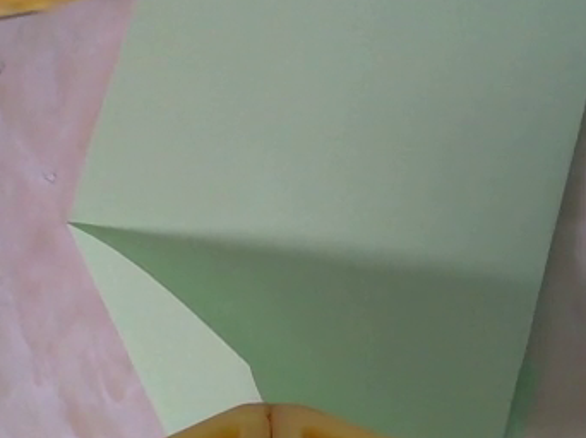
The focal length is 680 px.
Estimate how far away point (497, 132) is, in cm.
13.2
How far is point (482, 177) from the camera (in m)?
0.132
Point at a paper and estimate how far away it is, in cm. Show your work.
Pixel: (326, 170)
Edge pixels: (119, 67), (565, 176)
Size in pixels = sqrt((565 - 119)^2 + (176 - 67)^2) = 459 px
Real size: about 9.6 cm
Depth = focal length * real size / size in pixels = 680 * 9.6 / 459 = 14.2 cm
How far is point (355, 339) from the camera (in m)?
0.133
